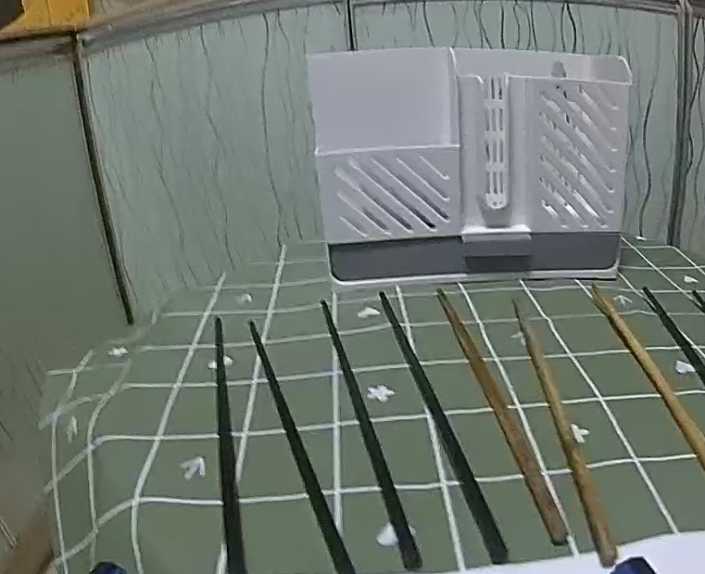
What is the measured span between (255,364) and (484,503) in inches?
6.93

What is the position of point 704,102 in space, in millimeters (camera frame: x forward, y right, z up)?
(643, 465, 278)

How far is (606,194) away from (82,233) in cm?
79.7

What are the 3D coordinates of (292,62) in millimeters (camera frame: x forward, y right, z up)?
(770, -85, 324)

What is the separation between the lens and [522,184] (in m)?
0.418

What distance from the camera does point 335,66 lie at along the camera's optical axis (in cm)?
40.2

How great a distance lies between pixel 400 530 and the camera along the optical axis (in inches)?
8.62

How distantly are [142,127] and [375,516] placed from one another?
0.801m

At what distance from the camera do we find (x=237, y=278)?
490mm

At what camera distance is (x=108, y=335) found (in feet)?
3.127

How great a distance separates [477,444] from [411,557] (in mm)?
78

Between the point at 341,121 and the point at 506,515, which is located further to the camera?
the point at 341,121

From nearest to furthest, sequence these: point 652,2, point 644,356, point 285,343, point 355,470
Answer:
point 355,470 < point 644,356 < point 285,343 < point 652,2

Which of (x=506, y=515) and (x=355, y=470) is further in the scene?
(x=355, y=470)

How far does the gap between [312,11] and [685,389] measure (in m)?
0.675

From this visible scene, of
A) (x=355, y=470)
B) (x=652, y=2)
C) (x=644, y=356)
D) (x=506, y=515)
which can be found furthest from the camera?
(x=652, y=2)

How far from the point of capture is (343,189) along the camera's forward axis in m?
0.415

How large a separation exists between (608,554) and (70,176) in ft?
2.981

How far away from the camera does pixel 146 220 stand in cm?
91.9

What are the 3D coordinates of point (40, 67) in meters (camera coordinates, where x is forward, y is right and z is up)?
(0.748, -0.475, 0.367)

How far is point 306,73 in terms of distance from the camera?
2.539ft

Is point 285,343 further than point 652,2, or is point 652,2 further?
point 652,2

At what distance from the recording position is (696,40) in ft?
2.012
